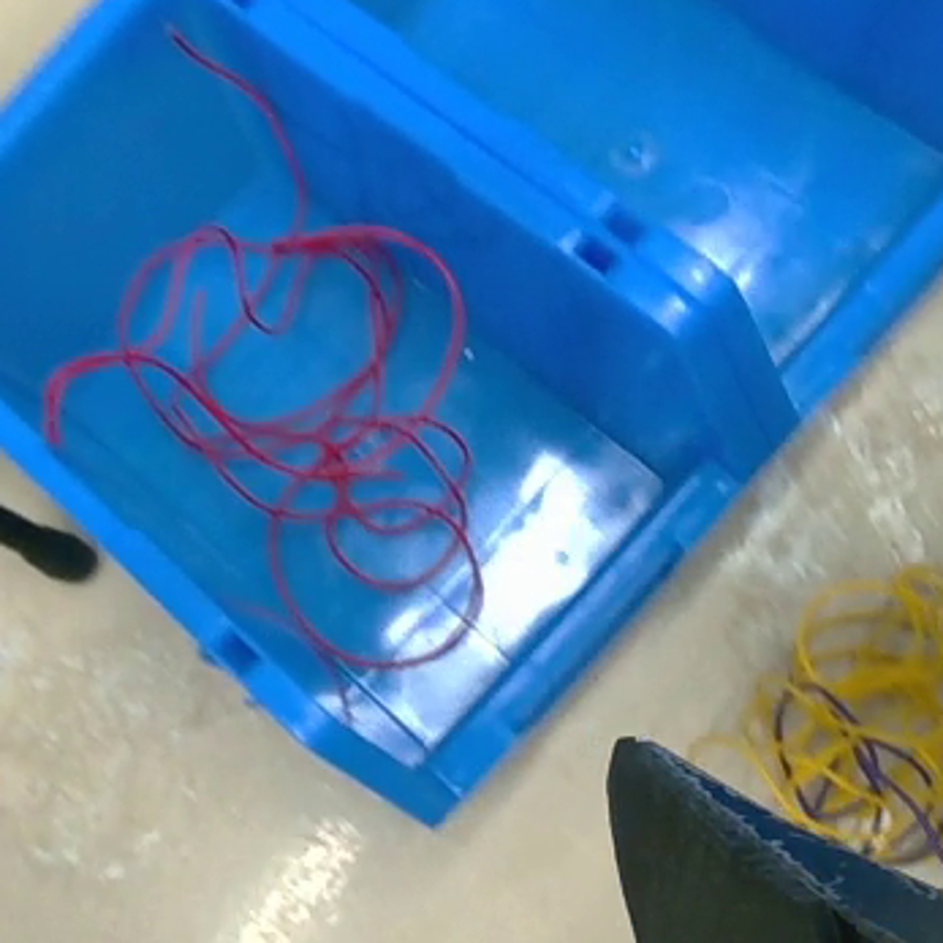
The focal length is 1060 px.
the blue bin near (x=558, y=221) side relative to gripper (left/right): right
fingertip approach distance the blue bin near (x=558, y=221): 7.0 inches
